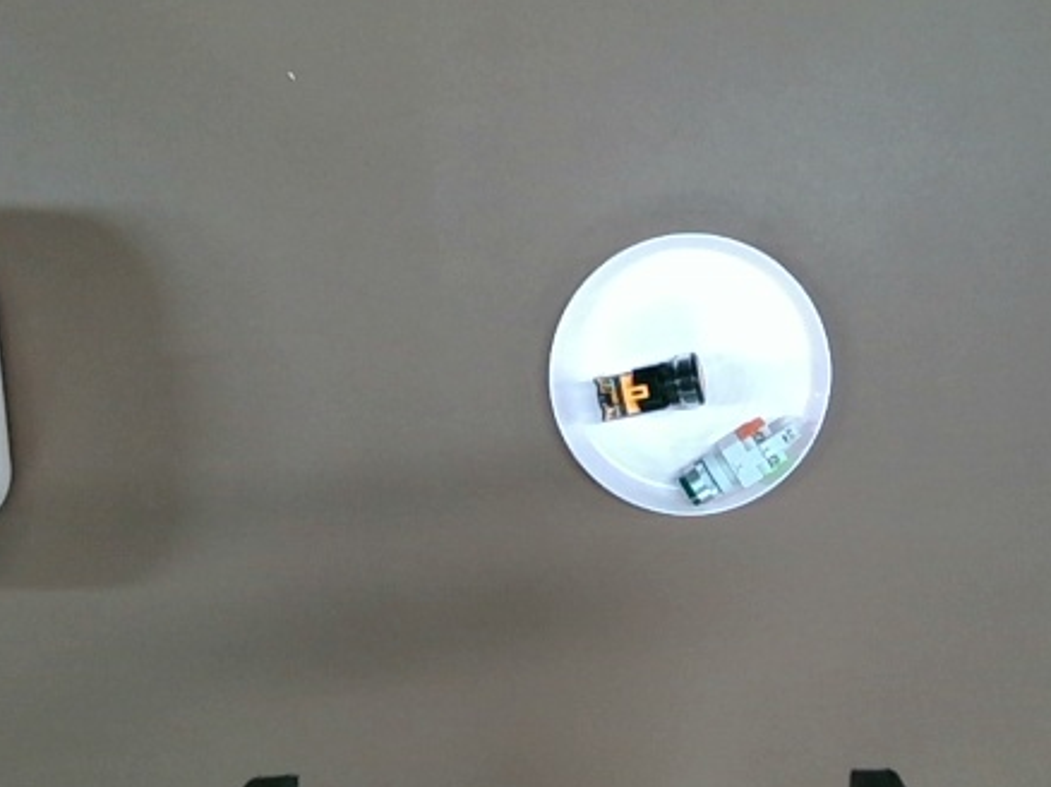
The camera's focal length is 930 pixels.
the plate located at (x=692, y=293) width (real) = 18.5 cm
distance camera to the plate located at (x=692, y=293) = 61.3 cm
